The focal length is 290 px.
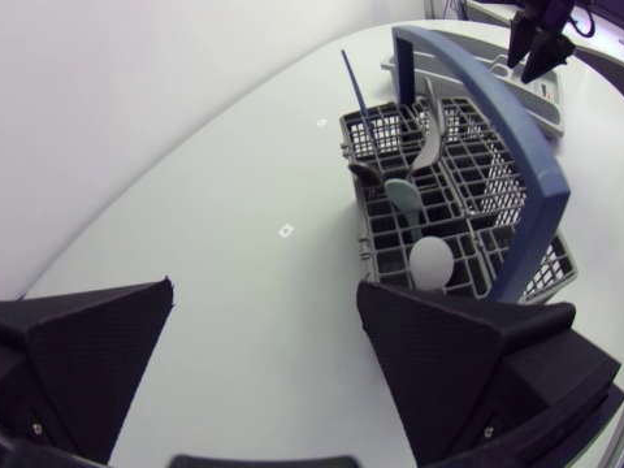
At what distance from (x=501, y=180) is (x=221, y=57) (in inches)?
24.67

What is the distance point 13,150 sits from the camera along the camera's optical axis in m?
0.306

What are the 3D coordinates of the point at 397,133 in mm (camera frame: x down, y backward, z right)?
(-92, -258, 83)

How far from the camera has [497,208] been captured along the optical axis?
0.184 m

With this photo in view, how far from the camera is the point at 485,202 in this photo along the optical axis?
0.190 meters

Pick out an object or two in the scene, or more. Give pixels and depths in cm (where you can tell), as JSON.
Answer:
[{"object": "grey spoon", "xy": [428, 157]}, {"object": "blue straw", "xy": [354, 81]}, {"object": "white round-ended utensil", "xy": [433, 264], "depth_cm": 15.5}]

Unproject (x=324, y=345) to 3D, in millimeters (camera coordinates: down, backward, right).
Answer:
(108, -274, 15)

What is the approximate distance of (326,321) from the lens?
11.37 inches

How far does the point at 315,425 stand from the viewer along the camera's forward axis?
0.228 meters

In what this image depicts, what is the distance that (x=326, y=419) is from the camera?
0.230 metres

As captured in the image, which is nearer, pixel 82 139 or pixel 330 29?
pixel 82 139

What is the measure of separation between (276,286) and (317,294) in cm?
4.9

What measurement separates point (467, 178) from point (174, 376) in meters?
0.346

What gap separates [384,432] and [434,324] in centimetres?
21.4

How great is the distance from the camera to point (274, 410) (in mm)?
243

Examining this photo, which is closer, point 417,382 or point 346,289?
point 417,382

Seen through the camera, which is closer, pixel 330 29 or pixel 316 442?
pixel 316 442

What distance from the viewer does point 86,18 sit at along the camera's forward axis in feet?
0.985
